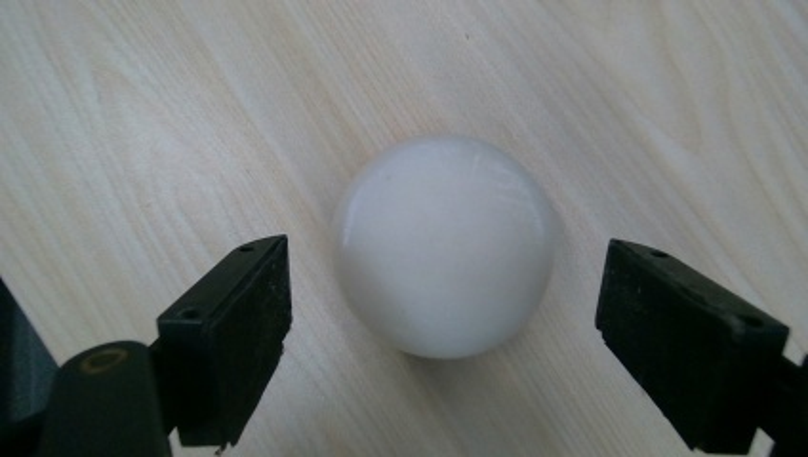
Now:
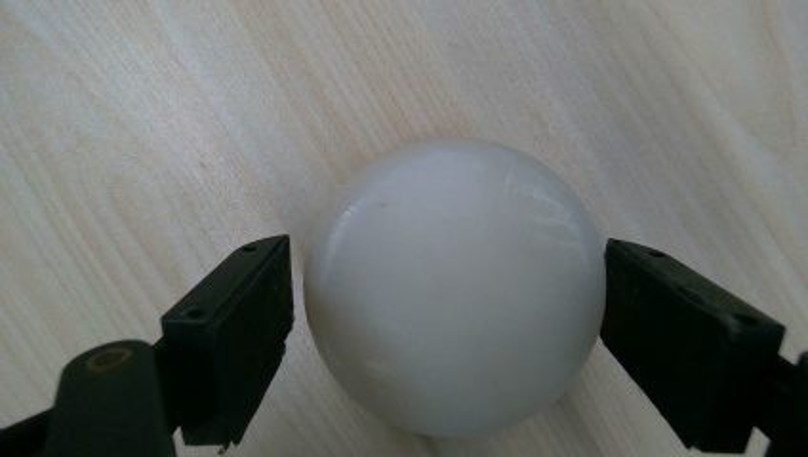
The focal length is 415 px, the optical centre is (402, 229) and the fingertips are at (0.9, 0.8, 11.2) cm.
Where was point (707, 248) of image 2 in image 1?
[645, 224]
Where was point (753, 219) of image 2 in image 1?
[679, 201]
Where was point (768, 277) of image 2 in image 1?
[697, 247]
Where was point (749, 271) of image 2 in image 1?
[681, 243]
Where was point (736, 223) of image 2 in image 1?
[666, 205]
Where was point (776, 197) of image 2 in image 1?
[694, 183]
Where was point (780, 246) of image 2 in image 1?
[702, 222]
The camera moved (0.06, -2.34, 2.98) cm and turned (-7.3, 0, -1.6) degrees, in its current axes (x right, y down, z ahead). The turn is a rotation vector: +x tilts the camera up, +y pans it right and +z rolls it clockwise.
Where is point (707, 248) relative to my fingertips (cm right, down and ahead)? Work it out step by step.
Match in image 1: (645, 224)
Lens distortion: small
Without the rotation = (645, 224) rotated by (7.3, 0, 1.6) degrees = (648, 178)
Disparity in y = 178 - 248 = -70 px
Pixels from centre = 178 - 229 = -51 px
Depth = (focal length · move down - pixels from centre · move ahead) / disparity = (415 · (-2.34) - (-51) · 2.98) / (-70) = (-971.1 - (-151.98)) / (-70) = -819.12 / (-70) = 11.7 cm
Right of the camera = (x - centre x) · depth / focal length = (707 - 402) · 11.7 / 415 = 8.6 cm
Down from the camera = (y - centre y) · depth / focal length = (248 - 229) · 11.7 / 415 = 0.5 cm
From the fingertips = (right, down, depth) - fingertips = (8.6, 0.5, 11.7) - (0.9, 0.8, 11.2) = (7.7, -0.3, 0.5) cm
Is that point where the fingertips would close? no
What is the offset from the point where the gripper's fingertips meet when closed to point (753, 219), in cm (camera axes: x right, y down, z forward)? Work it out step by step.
Match in image 1: (679, 201)
Lens distortion: small
Without the rotation = (679, 201) rotated by (7.3, 0, 1.6) degrees = (685, 155)
Disparity in x = 685 - 753 = -68 px
Pixels from centre = 685 - 402 = 283 px
Depth = (focal length · move right - pixels from centre · move ahead) / disparity = (415 · 0.06 - 283 · 2.98) / (-68) = (24.9 - 843.34) / (-68) = -818.44 / (-68) = 12.0 cm
Right of the camera ≈ 10.3 cm
Down from the camera ≈ -0.3 cm
From the fingertips = (right, down, depth) - fingertips = (10.3, -0.3, 12.0) - (0.9, 0.8, 11.2) = (9.4, -1.1, 0.8) cm
Is that point where the fingertips would close? no
